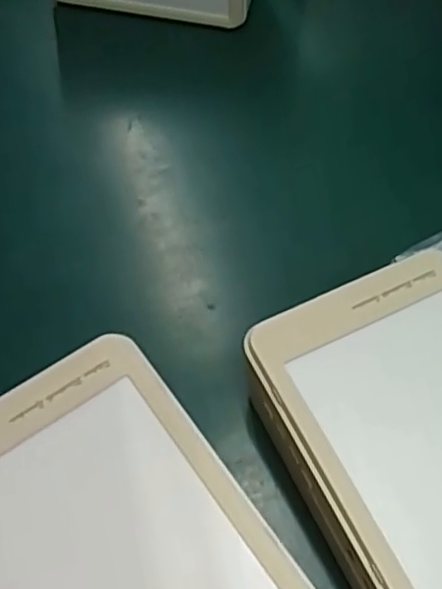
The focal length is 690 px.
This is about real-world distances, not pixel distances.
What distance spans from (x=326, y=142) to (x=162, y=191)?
28.9 centimetres

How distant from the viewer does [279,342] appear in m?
0.28

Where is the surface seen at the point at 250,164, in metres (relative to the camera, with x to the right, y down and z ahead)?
(0.029, -0.123, 0.651)

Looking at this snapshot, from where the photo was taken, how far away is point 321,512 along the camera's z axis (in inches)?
10.70

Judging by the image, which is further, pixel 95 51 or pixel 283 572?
pixel 95 51

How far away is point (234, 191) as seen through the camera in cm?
67.2

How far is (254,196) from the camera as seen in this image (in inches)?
26.72

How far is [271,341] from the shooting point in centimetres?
28.5

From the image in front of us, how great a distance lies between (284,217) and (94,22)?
0.943 feet

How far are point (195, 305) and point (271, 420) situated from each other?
0.09 m

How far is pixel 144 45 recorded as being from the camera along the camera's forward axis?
0.51m

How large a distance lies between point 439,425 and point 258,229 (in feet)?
1.20

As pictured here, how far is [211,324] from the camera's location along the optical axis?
352 mm

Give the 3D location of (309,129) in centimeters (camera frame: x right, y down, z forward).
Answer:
(8.2, -15.2, 62.6)

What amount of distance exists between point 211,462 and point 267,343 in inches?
2.14

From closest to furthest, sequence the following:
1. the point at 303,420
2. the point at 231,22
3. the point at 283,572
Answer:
the point at 283,572 → the point at 303,420 → the point at 231,22

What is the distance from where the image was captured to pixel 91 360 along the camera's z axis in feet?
0.93

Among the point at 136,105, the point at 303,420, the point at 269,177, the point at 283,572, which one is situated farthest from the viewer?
the point at 269,177

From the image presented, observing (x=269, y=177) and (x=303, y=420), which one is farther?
(x=269, y=177)

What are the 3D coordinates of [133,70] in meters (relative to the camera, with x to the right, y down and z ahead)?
(-0.067, -0.174, 0.537)

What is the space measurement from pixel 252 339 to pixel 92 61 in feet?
1.07

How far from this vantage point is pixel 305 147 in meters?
0.64
